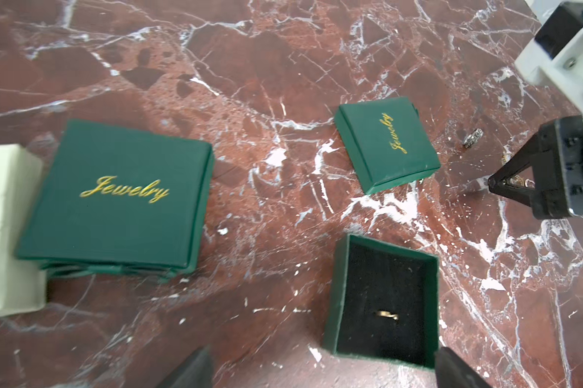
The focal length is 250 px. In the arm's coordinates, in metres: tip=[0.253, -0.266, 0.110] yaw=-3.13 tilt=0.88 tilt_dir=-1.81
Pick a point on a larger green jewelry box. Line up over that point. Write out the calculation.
Larger green jewelry box: pixel (113, 196)
Where the gripper would land: (288, 343)
Offset right in the picture ≈ -0.115 m
Offset up in the picture ≈ 0.081 m
Picture right, in the arm's axes = (cos(yaw), sin(yaw)) = (cos(-3.13), sin(-3.13)) = (-1.000, -0.012)
Picture up, in the arm's axes = (-sin(yaw), cos(yaw)) = (0.012, -1.000)
Move = offset right × picture right + offset up × picture up = -0.115 × (-1.000, -0.012) + 0.081 × (0.012, -1.000) = (0.116, -0.080) m
Target = tip + move = (0.253, -0.266) + (0.116, -0.080) = (0.369, -0.346) m
Length of the move = √(0.116² + (-0.080)²) = 0.141 m
Already lined up (within 0.02 m)? 0.141 ≥ 0.02, so no
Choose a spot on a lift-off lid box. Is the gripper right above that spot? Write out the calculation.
Lift-off lid box: pixel (386, 304)
Where the gripper would land: (288, 343)
Offset right in the picture ≈ 0.075 m
Offset up in the picture ≈ 0.026 m
Picture right, in the arm's axes = (cos(yaw), sin(yaw)) = (cos(-3.13), sin(-3.13)) = (-1.000, -0.012)
Picture up, in the arm's axes = (-sin(yaw), cos(yaw)) = (0.012, -1.000)
Move = offset right × picture right + offset up × picture up = 0.075 × (-1.000, -0.012) + 0.026 × (0.012, -1.000) = (-0.075, -0.027) m
Target = tip + move = (0.253, -0.266) + (-0.075, -0.027) = (0.178, -0.293) m
Length of the move = √((-0.075)² + (-0.027)²) = 0.080 m
Lined up (within 0.02 m)? 0.080 ≥ 0.02, so no
